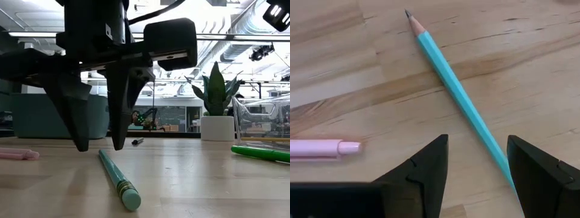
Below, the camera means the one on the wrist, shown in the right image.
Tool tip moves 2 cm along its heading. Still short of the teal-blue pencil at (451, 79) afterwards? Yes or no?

No.

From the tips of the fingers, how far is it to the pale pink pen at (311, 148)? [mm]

96 mm.

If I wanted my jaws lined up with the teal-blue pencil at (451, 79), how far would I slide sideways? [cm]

Left: 1.7 cm.

